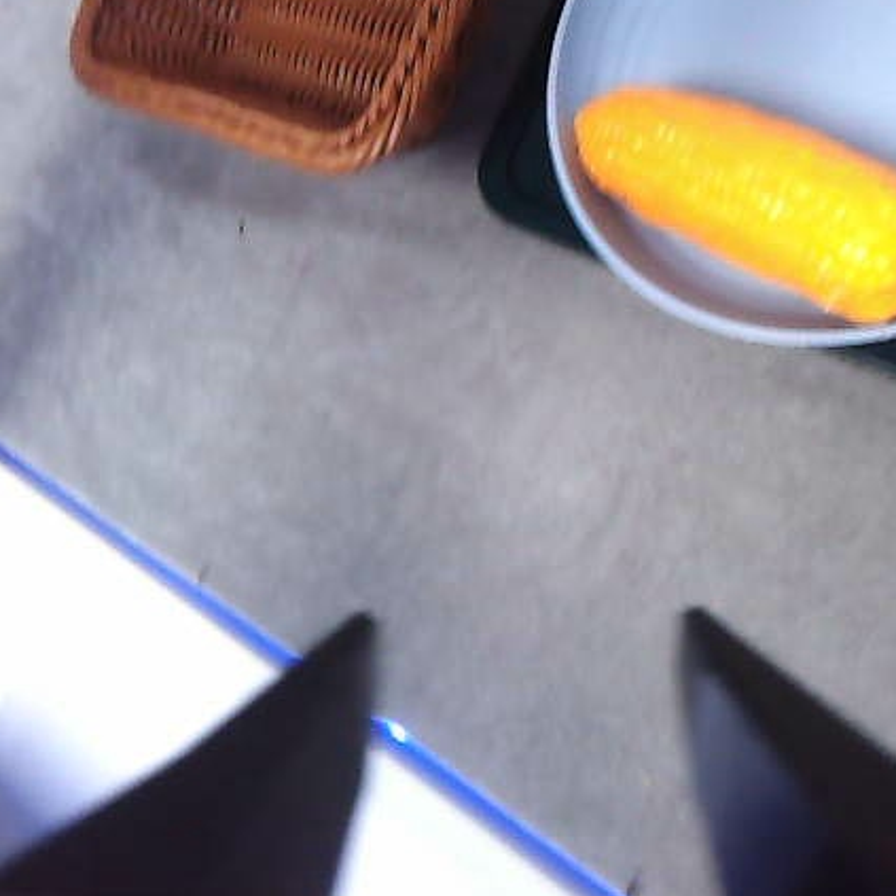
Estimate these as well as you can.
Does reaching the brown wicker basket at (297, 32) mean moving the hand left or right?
left
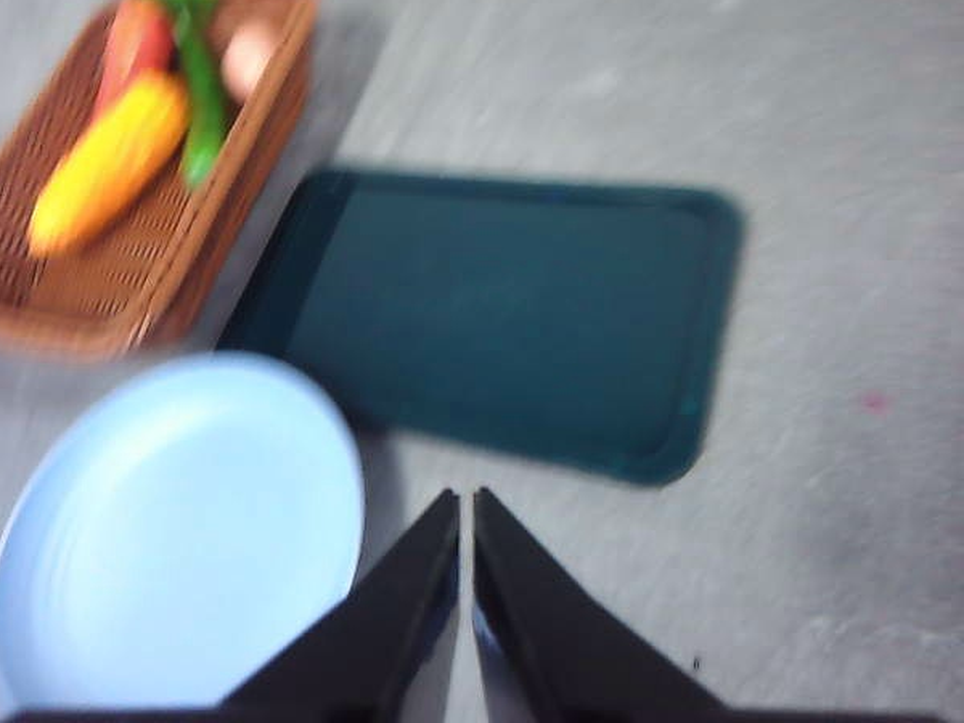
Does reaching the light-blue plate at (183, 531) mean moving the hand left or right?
left
